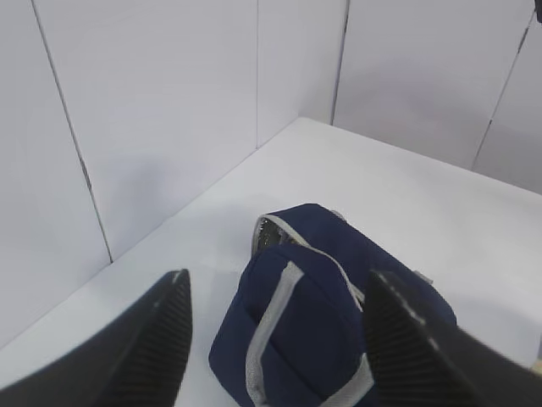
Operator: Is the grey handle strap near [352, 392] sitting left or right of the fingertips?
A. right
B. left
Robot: A
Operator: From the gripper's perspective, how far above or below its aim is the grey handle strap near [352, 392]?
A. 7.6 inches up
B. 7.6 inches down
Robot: B
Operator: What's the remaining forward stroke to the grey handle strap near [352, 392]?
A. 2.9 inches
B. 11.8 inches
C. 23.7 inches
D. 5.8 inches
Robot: D
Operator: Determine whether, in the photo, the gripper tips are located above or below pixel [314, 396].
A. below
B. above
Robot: B
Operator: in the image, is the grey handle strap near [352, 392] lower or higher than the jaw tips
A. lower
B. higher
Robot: A
